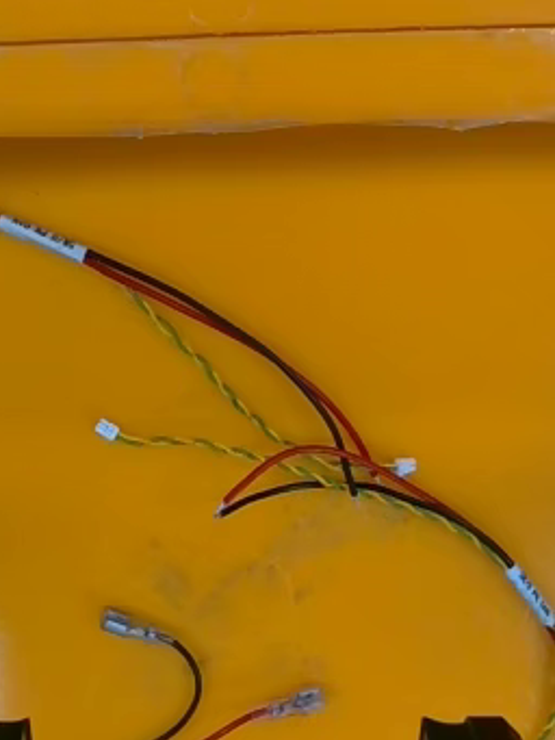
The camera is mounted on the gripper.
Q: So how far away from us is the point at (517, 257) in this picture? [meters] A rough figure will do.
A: 0.23
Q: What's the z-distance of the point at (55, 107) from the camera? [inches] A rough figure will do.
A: 6
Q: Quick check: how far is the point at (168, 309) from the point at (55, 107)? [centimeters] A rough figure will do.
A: 8
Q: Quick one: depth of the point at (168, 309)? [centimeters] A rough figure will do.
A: 22
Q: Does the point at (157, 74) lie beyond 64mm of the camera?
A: yep
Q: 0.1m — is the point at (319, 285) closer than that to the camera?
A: nope
